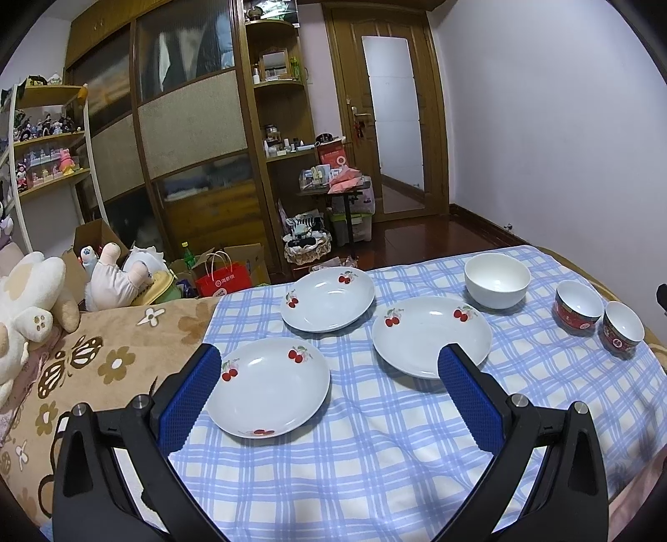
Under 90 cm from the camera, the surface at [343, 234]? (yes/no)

No

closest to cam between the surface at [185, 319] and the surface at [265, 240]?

The closer one is the surface at [185, 319].

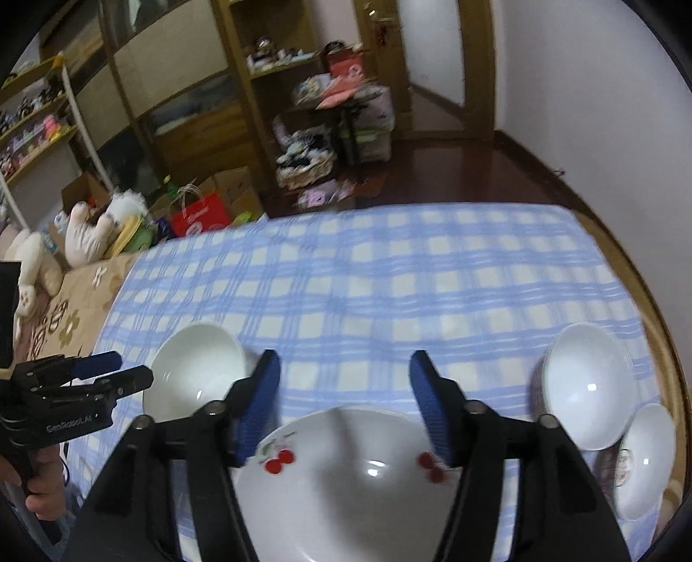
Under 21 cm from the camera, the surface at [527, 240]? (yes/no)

No

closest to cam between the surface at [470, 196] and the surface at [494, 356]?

The closer one is the surface at [494, 356].

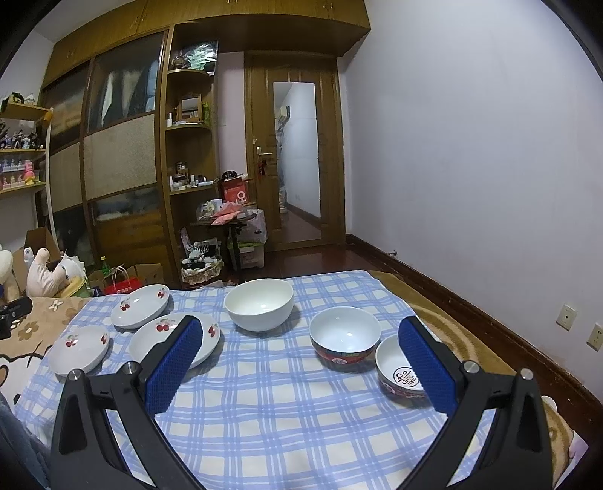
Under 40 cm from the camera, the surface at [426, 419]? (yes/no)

Yes

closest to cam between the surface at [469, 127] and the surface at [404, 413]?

The closer one is the surface at [404, 413].

